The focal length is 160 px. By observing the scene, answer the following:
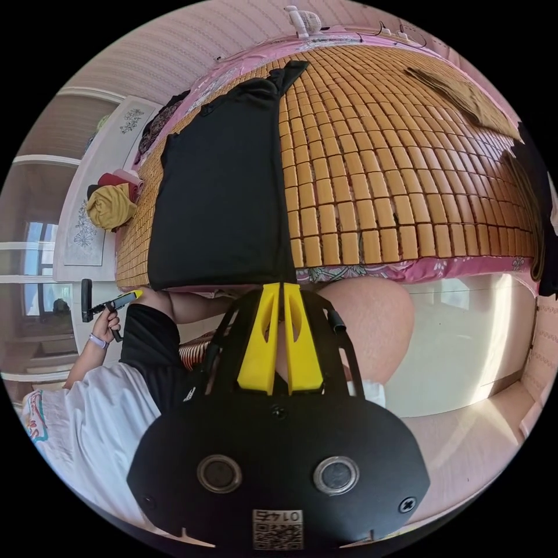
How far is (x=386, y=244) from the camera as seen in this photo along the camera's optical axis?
175 mm

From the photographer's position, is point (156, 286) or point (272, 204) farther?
point (156, 286)

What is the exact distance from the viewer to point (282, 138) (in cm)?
23.1

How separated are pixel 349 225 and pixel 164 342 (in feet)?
1.711

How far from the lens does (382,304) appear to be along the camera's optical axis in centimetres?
18.5

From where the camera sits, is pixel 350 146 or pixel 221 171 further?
pixel 221 171

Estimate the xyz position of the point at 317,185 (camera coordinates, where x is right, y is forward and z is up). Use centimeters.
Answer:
(5.4, 20.9, 14.4)

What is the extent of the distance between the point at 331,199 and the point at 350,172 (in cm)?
5.4

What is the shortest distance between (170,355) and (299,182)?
1.641 ft

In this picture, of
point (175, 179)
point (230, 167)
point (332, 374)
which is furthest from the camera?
point (175, 179)

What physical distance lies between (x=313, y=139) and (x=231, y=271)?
27.2 cm

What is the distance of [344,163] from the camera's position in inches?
7.57

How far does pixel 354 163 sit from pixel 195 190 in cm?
34.8

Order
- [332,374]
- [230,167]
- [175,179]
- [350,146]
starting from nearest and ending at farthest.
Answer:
1. [332,374]
2. [350,146]
3. [230,167]
4. [175,179]

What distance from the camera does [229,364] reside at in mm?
64

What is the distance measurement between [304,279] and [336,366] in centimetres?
19.2

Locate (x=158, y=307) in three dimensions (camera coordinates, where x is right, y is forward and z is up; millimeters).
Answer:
(-432, 482, -84)

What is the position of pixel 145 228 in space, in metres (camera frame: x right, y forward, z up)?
(-0.537, 0.497, 0.223)

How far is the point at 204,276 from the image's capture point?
1.034 ft

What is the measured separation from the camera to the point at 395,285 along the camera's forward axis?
7.78 inches

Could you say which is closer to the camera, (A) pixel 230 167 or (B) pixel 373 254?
(B) pixel 373 254

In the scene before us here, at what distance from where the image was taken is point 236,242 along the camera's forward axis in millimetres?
272

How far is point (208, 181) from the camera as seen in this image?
1.001 ft
